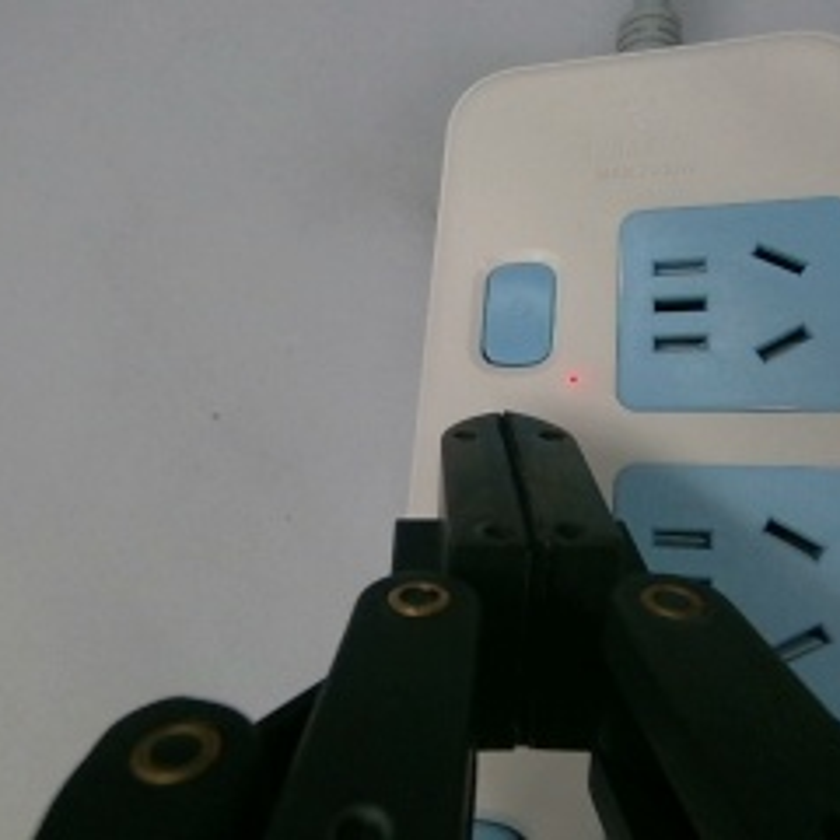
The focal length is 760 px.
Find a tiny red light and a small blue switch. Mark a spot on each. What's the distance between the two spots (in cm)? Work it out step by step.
Tiny red light: pixel (575, 379), depth ≈ 11.6 cm
Small blue switch: pixel (516, 313), depth ≈ 12.2 cm
Offset in the image plane ≈ 1.4 cm
Depth offset = 12.2 − 11.6 = 0.6 cm
Distance = √(offset in the image plane² + depth offset²) = √(1.4² + 0.6²) = 1.5 cm
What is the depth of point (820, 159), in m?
0.116
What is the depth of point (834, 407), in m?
0.104
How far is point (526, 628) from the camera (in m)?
0.074
